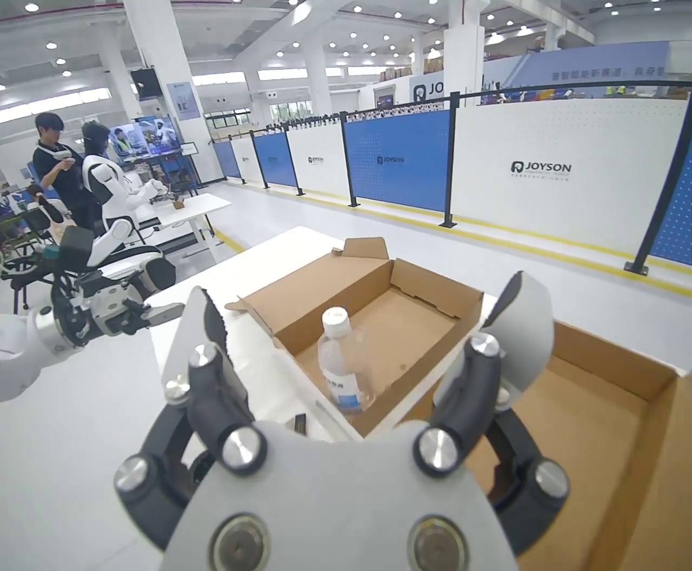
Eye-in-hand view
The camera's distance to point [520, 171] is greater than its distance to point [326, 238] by 1.06 m.
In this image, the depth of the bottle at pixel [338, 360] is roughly 0.31 m.
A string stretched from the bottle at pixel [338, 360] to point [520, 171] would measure 2.34 m.
